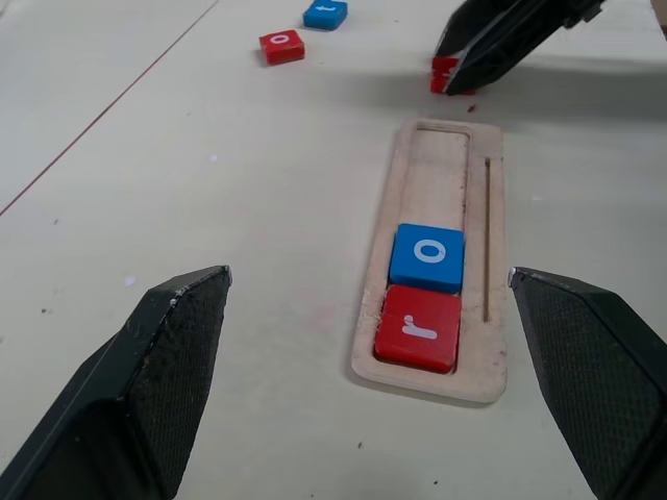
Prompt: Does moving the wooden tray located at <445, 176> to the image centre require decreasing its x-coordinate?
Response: Yes.

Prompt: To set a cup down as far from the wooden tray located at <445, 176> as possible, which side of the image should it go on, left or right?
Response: Left.

